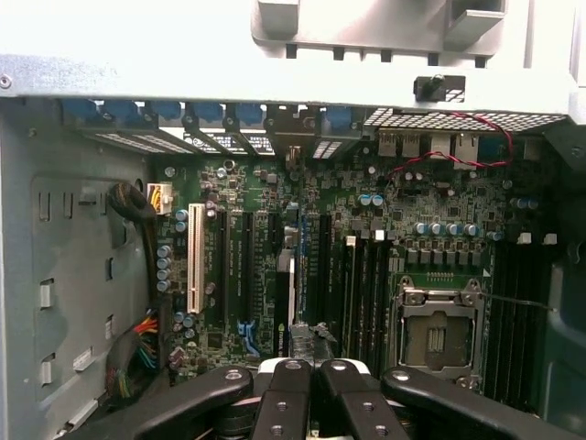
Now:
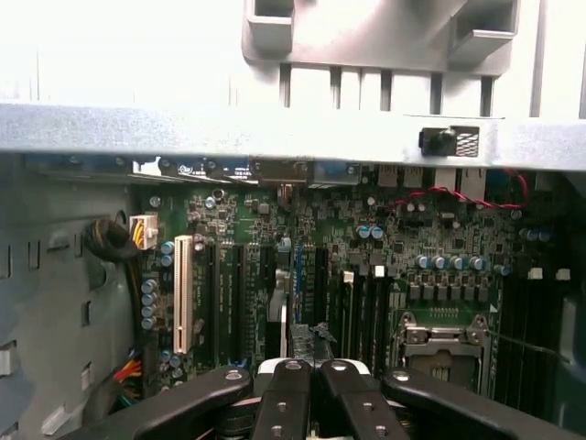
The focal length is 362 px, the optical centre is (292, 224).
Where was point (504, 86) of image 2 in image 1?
[495, 63]
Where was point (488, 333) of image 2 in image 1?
[481, 295]
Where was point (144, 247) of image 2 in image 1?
[160, 211]
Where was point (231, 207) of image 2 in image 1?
[241, 177]
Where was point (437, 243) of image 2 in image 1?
[433, 211]
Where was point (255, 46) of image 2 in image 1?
[264, 26]
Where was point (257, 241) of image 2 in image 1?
[265, 209]
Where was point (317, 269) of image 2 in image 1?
[321, 235]
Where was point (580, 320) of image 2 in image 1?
[567, 282]
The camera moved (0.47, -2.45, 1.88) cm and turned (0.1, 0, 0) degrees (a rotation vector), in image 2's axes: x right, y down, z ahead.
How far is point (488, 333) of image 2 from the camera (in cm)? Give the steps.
In image 1: (481, 295)
Lens distortion: small
Without the rotation = (481, 295) rotated by (-0.1, 0, 0) degrees = (481, 296)
Disparity in y = 296 - 333 = -37 px
Pixels from centre = 296 - 224 = 72 px
Depth = (focal length * move down - pixels from centre * move ahead) / disparity = (362 * (-2.45) - 72 * 1.88) / (-37) = (-886.9 - 135.36) / (-37) = -1022.26 / (-37) = 27.6 cm
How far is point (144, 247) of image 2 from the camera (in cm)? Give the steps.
In image 1: (160, 211)
Lens distortion: small
Without the rotation = (160, 211) rotated by (-0.1, 0, 0) degrees = (160, 212)
Disparity in y = 212 - 247 = -35 px
Pixels from centre = 212 - 224 = -12 px
Depth = (focal length * move down - pixels from centre * move ahead) / disparity = (362 * (-2.45) - (-12) * 1.88) / (-35) = (-886.9 - (-22.56)) / (-35) = -864.34 / (-35) = 24.7 cm
